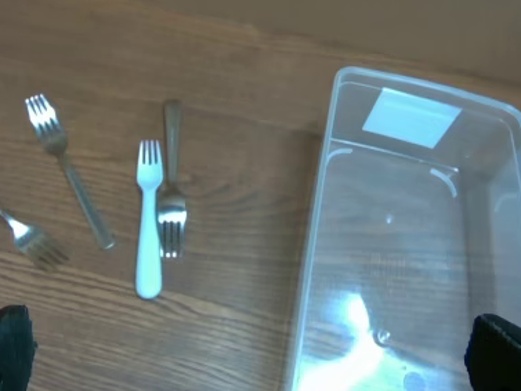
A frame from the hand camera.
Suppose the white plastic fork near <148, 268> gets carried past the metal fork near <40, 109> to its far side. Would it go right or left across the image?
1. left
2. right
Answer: 1
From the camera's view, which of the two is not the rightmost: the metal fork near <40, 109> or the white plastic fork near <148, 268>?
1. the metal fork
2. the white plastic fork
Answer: 1
